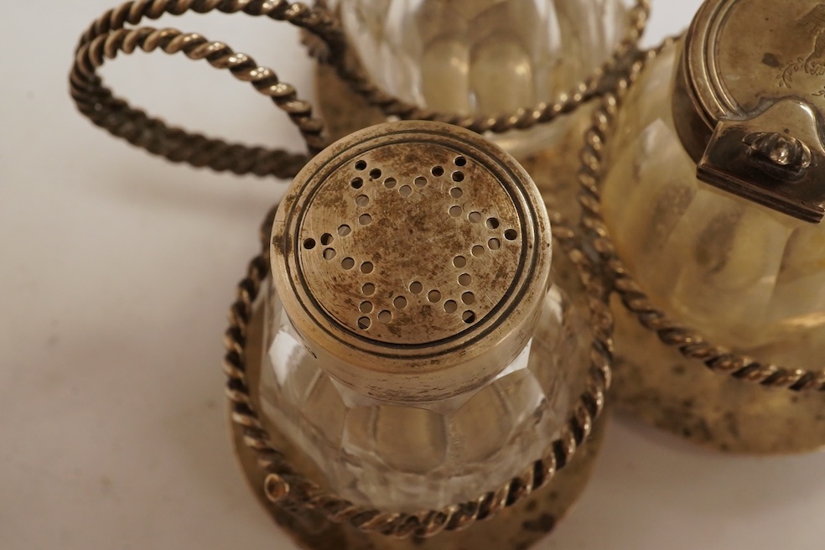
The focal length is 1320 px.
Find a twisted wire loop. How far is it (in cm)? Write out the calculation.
Pixel: (422, 521)
Endpoints: (244, 433), (603, 400)
Span in the image = √((603 - 244)² + (433 - 400)²) = 361 px
True span ≈ 5.2 cm
Depth = focal length · true span / span in the image = 1320 · 5.2 / 361 = 19.0 cm
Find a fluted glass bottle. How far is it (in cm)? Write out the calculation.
Pixel: (417, 320)
Endpoints: (397, 126), (434, 508)
Span in the image = √((434 - 397)² + (508 - 126)²) = 384 px
True span ≈ 4.8 cm
Depth = focal length · true span / span in the image = 1320 · 4.8 / 384 = 16.5 cm
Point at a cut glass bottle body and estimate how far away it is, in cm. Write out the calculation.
Pixel: (424, 431)
Endpoints: (273, 423), (580, 393)
Span in the image = √((580 - 273)² + (423 - 393)²) = 308 px
True span ≈ 4.5 cm
Depth = focal length · true span / span in the image = 1320 · 4.5 / 308 = 19.3 cm
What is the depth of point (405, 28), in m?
0.22
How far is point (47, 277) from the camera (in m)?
0.23
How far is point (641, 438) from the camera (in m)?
0.22
